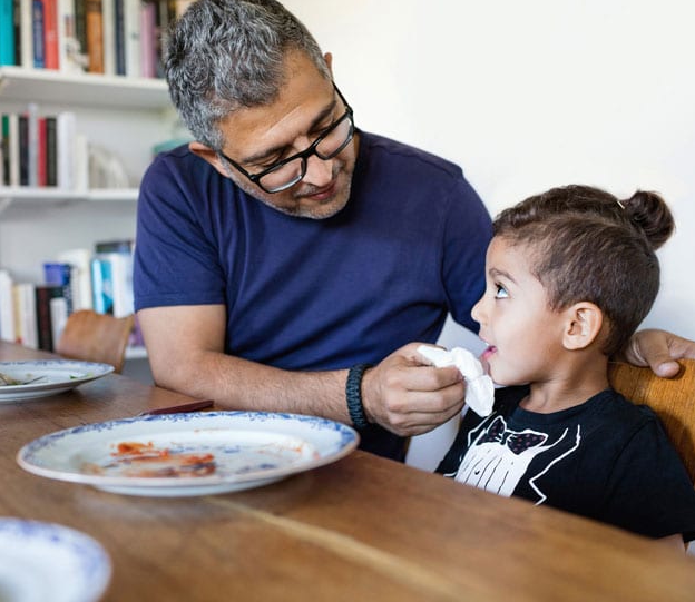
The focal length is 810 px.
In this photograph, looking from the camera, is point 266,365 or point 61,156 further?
point 61,156

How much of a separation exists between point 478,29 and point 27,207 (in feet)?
6.54

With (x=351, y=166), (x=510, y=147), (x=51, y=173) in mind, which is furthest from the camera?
(x=51, y=173)

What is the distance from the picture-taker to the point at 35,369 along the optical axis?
1.50 metres

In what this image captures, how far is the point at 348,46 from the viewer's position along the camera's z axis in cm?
239

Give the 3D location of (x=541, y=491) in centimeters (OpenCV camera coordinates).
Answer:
(26, 26, 110)

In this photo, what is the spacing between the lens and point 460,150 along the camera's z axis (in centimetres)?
197

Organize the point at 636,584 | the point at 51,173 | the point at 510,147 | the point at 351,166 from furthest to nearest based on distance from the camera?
the point at 51,173
the point at 510,147
the point at 351,166
the point at 636,584

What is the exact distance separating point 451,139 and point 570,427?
3.42 feet

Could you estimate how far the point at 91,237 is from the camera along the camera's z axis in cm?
327

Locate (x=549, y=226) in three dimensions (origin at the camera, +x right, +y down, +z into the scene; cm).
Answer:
(30, -11, 120)

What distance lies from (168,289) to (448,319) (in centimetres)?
85

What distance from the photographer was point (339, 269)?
1.61 metres

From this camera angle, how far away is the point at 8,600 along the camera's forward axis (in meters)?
0.54

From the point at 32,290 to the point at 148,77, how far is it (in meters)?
0.91

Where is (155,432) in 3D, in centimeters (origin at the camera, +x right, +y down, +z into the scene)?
(-21, 15, 90)

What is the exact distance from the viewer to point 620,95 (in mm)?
1508

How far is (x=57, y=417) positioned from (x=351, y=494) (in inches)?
22.8

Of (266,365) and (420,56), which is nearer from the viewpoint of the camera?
(266,365)

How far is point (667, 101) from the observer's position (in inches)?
55.6

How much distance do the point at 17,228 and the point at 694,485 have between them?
277 cm

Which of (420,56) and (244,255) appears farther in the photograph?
(420,56)

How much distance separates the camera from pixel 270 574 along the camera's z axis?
1.86ft
